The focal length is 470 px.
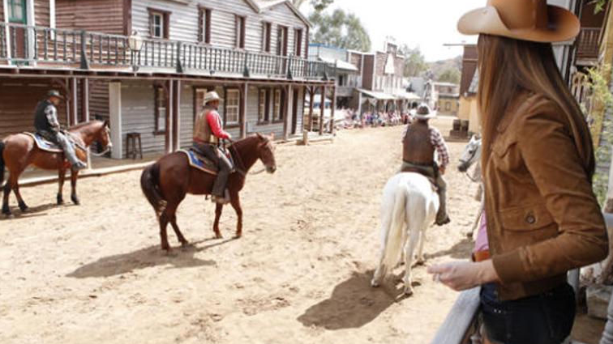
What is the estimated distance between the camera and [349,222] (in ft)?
31.8

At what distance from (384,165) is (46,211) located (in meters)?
11.3

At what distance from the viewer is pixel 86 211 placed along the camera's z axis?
9509mm

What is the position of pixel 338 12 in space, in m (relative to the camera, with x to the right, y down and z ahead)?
(4.87, -24.32, 72.48)

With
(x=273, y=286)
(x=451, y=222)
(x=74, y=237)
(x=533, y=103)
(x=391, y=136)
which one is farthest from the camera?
(x=391, y=136)

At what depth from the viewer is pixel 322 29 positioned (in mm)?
73626

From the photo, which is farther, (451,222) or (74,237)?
(451,222)

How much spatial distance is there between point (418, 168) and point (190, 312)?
375 cm

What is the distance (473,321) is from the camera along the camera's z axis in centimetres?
171

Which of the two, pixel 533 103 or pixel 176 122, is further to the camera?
pixel 176 122

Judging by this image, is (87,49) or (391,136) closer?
(87,49)

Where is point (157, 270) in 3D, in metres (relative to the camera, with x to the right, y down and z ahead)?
(-2.13, 1.42, 6.75)

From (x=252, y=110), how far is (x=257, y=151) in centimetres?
1391

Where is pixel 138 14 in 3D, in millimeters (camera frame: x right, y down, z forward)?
(-5763, -5385, 16252)

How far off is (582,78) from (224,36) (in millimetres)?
13554

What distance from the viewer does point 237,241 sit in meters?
8.19

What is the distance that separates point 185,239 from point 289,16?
17927 mm

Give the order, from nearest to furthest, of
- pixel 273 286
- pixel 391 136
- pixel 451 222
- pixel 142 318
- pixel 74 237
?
pixel 142 318, pixel 273 286, pixel 74 237, pixel 451 222, pixel 391 136

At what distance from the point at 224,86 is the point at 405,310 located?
51.1ft

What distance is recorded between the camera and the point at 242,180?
8.26 metres

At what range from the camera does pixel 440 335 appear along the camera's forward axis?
1576 millimetres

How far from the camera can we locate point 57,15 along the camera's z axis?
18701mm

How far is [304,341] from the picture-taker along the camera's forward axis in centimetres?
502
